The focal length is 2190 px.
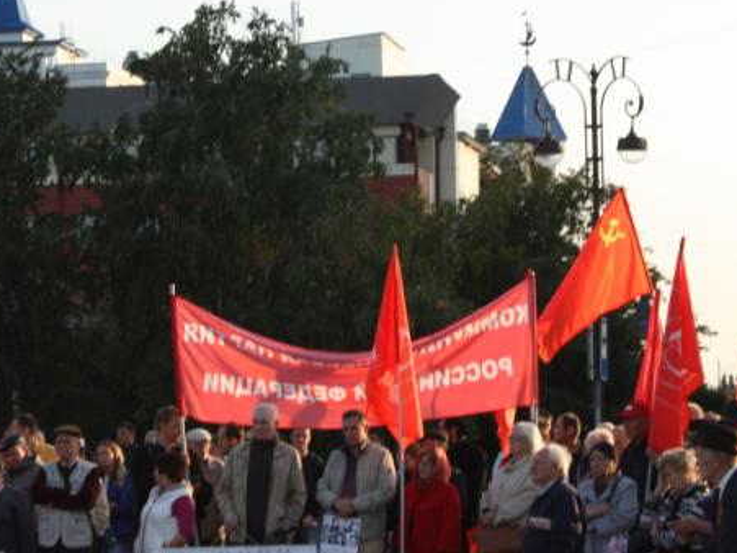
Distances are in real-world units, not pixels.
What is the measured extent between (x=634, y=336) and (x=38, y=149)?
56.9ft

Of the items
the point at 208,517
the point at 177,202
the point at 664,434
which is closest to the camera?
the point at 664,434

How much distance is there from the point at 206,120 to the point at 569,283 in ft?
122

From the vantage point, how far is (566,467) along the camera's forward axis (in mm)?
13717

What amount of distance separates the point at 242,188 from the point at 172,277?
288 cm

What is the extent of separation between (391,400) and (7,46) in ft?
168

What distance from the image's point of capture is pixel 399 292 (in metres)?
18.5

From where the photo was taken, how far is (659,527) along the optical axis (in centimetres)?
1382

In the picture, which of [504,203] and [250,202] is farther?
[504,203]

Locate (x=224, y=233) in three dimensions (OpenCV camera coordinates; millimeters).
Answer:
(-3641, -1096, 55520)

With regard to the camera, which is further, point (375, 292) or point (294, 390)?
point (375, 292)

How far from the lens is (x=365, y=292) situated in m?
56.2

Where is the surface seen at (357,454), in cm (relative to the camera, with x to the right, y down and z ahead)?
(-9, 144, 1780)

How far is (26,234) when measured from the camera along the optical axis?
60507mm

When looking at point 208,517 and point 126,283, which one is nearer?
point 208,517

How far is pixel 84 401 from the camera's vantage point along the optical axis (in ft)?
202

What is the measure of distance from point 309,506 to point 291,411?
88 cm

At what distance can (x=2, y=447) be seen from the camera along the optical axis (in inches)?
757

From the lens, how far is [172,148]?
54970mm

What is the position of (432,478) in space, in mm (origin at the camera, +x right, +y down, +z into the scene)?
(511, 1619, 17582)

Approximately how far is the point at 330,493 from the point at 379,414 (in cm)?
87

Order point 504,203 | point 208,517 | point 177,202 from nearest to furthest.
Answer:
1. point 208,517
2. point 177,202
3. point 504,203

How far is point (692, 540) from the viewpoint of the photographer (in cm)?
1321
